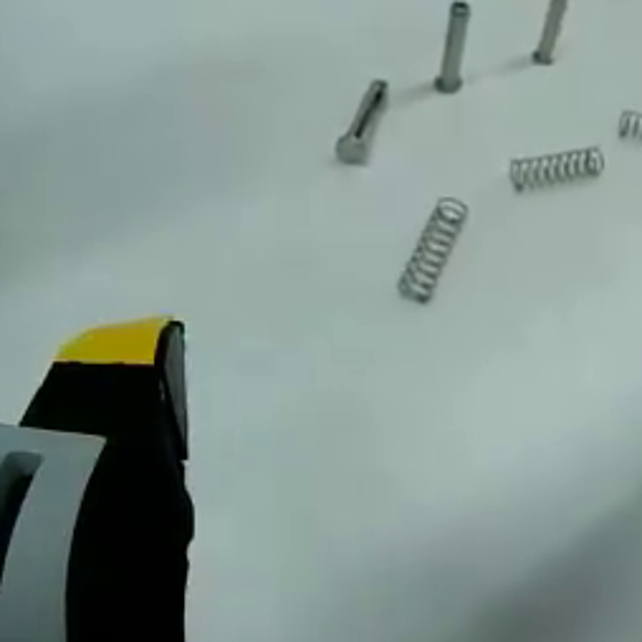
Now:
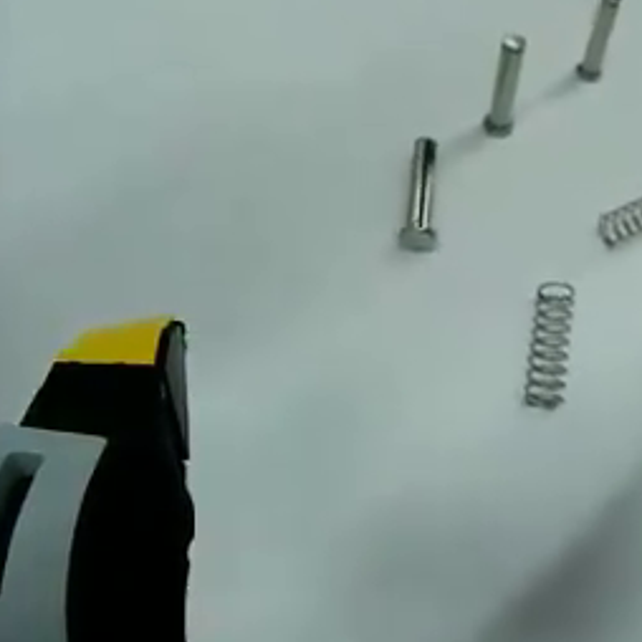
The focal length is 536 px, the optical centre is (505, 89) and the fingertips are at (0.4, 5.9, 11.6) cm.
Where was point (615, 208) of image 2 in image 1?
[528, 157]
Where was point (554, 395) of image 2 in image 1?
[424, 289]
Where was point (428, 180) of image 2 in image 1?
[374, 114]
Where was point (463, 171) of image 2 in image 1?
[408, 114]
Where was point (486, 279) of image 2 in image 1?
[398, 193]
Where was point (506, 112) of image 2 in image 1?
[455, 71]
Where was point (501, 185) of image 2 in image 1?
[438, 130]
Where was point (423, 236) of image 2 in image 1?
[358, 149]
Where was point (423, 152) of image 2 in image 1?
[375, 92]
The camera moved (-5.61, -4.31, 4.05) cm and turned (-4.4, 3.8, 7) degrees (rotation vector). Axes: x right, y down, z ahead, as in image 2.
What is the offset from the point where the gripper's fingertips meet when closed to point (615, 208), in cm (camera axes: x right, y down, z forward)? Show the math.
In image 1: (528, 157)
Lens distortion: small
Without the rotation = (528, 157) rotated by (4.4, -3.8, -7) degrees = (498, 114)
Parallax in x = 498 - 615 = -117 px
Pixels from centre = 498 - 505 = -7 px
Depth = (focal length × move right - pixels from centre × move ahead) / parallax = (536 × (-5.61) - (-7) × 4.05) / (-117) = (-3006.96 - (-28.35)) / (-117) = -2978.61 / (-117) = 25.5 cm
Right of the camera ≈ 5.4 cm
Down from the camera ≈ 5.8 cm
Offset = (right, down, depth) - fingertips = (5.4, 5.8, 25.5) - (0.4, 5.9, 11.6) = (5.0, -0.1, 13.9) cm
Between the fingers? no
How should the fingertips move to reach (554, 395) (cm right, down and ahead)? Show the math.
In image 1: (424, 289)
Lens distortion: too large to triangulate
Estimated depth ≈ 18.4 cm
Right of the camera ≈ 1.9 cm
Down from the camera ≈ 11.9 cm
Offset = (right, down, depth) - fingertips = (1.9, 11.9, 18.4) - (0.4, 5.9, 11.6) = (1.5, 6.0, 6.8) cm
Between the fingers? no
